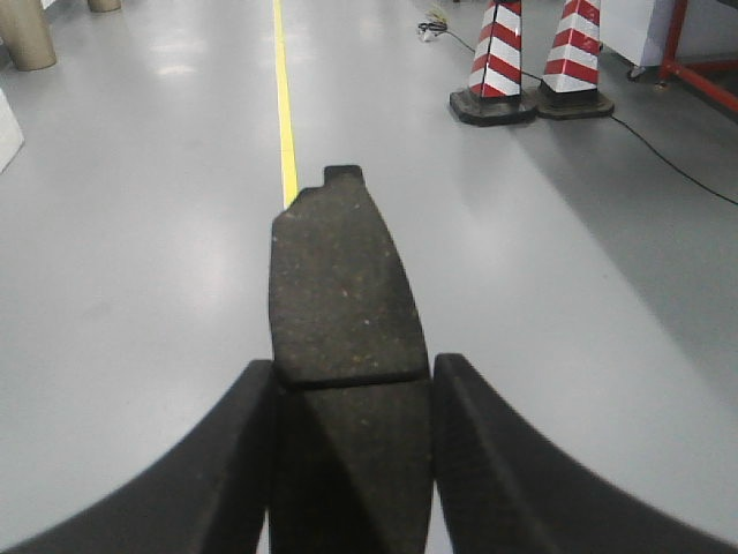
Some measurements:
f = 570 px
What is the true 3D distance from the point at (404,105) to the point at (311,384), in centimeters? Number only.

278.2

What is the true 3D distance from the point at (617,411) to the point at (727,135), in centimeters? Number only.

166.7

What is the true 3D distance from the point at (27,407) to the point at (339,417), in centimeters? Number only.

157.6

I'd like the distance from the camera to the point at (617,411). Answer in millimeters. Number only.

1330

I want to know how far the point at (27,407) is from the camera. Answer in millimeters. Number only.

1429

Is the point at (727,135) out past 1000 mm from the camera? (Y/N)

Y

